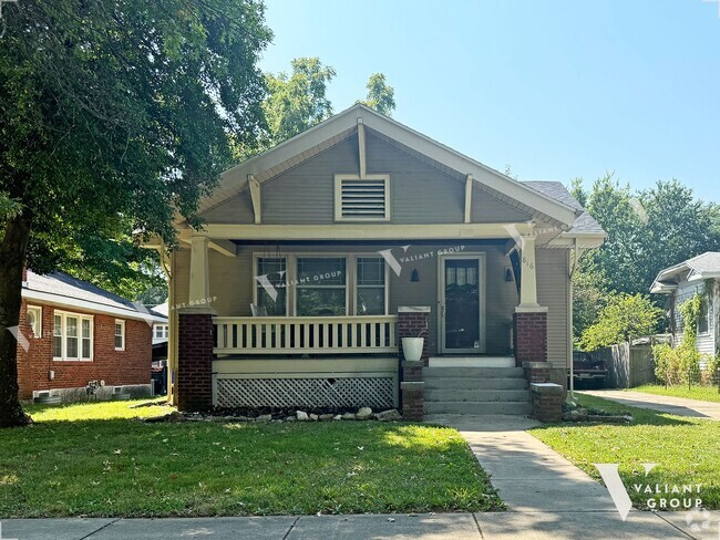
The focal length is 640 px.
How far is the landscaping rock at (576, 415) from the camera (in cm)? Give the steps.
Opposite edges: (562, 416), (588, 414)
Real size ≈ 40.5 cm
Apparent size = √((588 − 562)² + (416 − 414)²) = 26 px
Distance from the camera = focal length × real size ÷ apparent size = 640 × 40.5 ÷ 26 = 996.9 cm
